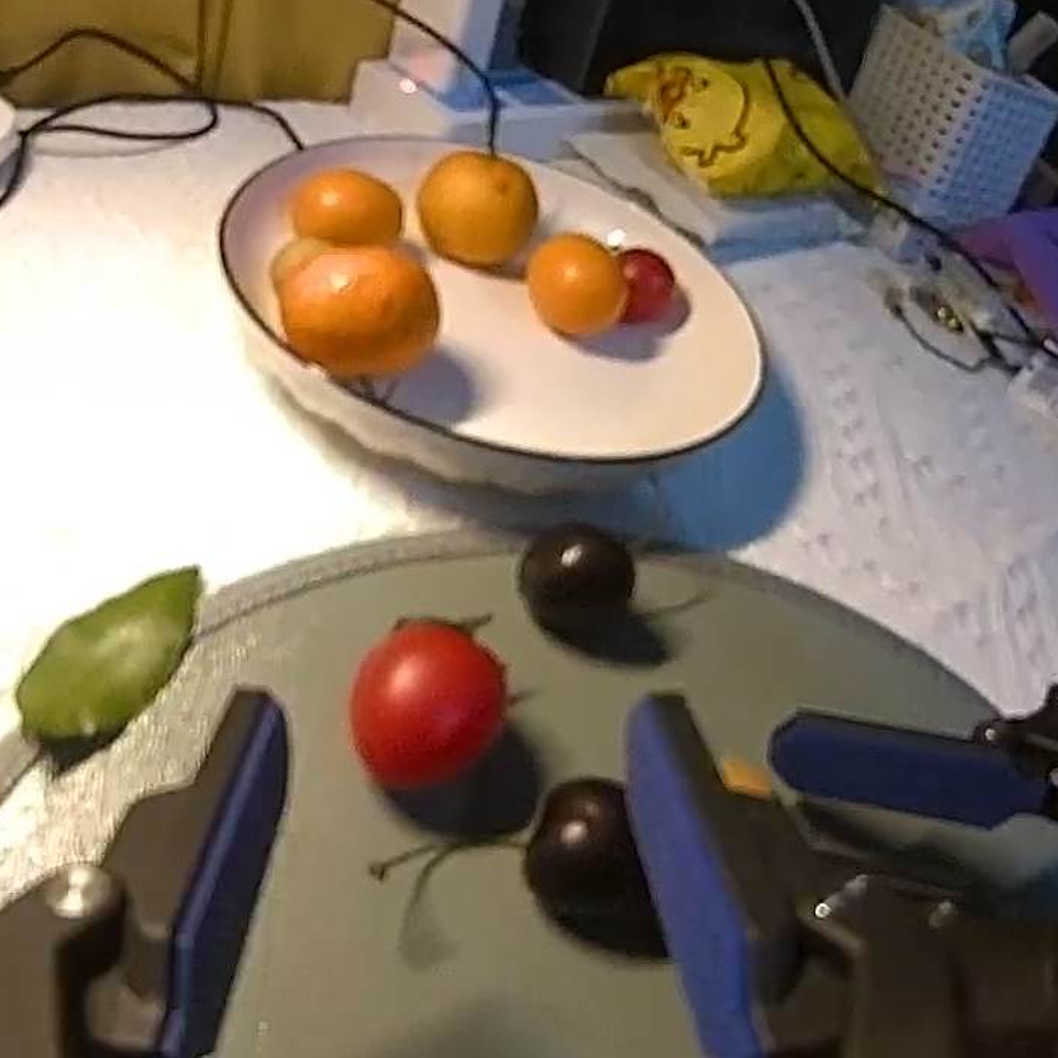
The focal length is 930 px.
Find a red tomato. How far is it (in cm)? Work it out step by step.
Position in the image: (428, 701)
Edges: (364, 772), (483, 643)
Size in pixels = √((483 − 364)² + (772 − 643)²) = 176 px
Real size ≈ 3.4 cm
Distance from the camera = focal length × real size / size in pixels = 930 × 3.4 / 176 = 18.0 cm
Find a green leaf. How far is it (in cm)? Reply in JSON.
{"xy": [112, 670], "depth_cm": 18.3}
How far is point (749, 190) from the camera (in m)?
0.400
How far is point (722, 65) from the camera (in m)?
0.403
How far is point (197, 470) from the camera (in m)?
0.235
